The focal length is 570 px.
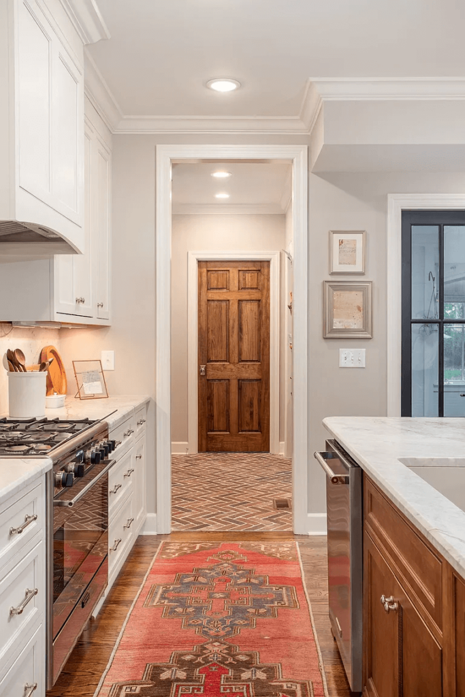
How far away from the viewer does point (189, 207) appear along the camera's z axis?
6.30m

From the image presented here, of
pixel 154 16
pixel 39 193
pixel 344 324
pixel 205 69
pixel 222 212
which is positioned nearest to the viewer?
pixel 39 193

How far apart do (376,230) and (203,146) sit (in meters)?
1.28

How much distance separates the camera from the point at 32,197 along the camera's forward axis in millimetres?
1957

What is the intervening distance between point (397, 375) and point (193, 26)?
2420 millimetres

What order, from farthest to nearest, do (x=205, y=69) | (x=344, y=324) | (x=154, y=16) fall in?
(x=344, y=324), (x=205, y=69), (x=154, y=16)

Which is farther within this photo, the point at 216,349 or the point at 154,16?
the point at 216,349

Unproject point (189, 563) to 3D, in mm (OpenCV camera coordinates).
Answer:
(-247, 1240, 3254)

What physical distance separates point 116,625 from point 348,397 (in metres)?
2.02

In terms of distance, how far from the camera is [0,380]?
112 inches

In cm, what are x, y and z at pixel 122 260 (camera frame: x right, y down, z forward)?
(-74, -59, 379)

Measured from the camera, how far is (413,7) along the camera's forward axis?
2.47 meters

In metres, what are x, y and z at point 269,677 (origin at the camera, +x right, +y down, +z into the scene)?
(0.14, 1.25, 2.15)

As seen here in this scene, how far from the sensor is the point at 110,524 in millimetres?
2713

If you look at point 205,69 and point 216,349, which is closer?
point 205,69

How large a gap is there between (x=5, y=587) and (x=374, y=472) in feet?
3.35

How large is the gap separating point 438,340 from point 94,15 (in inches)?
112

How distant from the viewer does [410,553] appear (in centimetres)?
134

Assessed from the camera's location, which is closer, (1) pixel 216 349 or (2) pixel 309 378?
(2) pixel 309 378

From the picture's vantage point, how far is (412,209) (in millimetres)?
3828

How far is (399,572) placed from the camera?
1.43m

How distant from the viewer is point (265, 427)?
21.6 feet

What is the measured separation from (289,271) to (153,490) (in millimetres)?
2900
